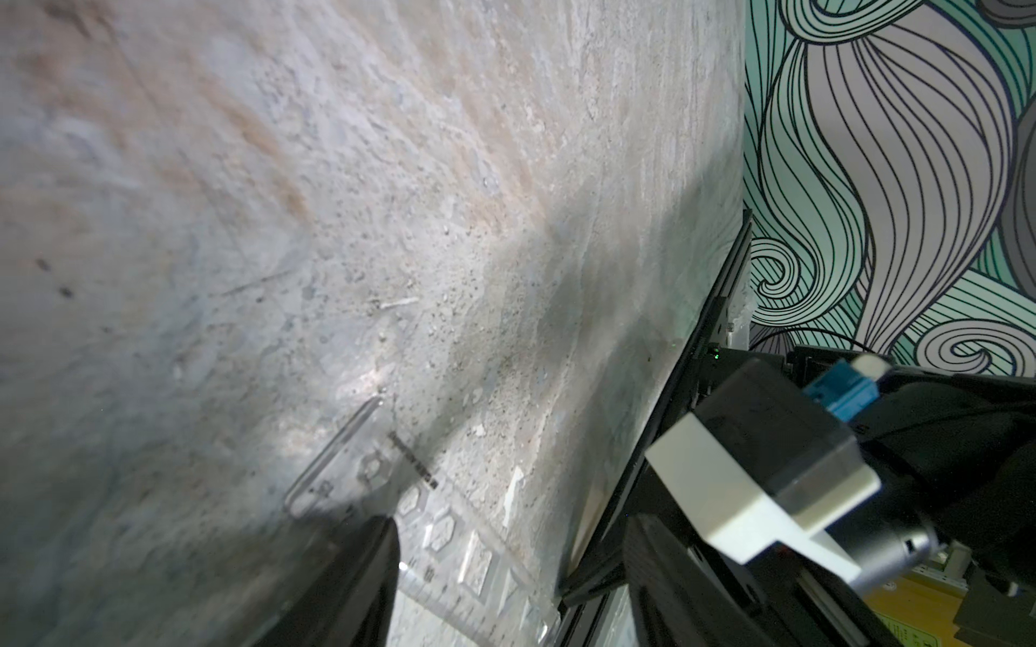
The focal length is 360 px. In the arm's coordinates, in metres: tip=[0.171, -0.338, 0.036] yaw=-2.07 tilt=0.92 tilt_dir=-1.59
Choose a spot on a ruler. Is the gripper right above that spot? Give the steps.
Ruler: pixel (462, 573)
Going straight down, the gripper lands at: (436, 492)
Offset right in the picture ≈ 0.011 m
Offset up in the picture ≈ -0.034 m
Picture right, in the arm's axes = (cos(yaw), sin(yaw)) = (cos(-2.07), sin(-2.07)) = (-0.479, -0.878)
Picture up, in the arm's axes = (-sin(yaw), cos(yaw)) = (0.878, -0.479)
Move = offset right × picture right + offset up × picture up = 0.011 × (-0.479, -0.878) + (-0.034) × (0.878, -0.479) = (-0.035, 0.007) m
Target = tip + move = (0.171, -0.338) + (-0.035, 0.007) = (0.136, -0.331) m
Length of the move = √((-0.035)² + 0.007²) = 0.036 m
Lined up (within 0.02 m)? 0.036 ≥ 0.02, so no
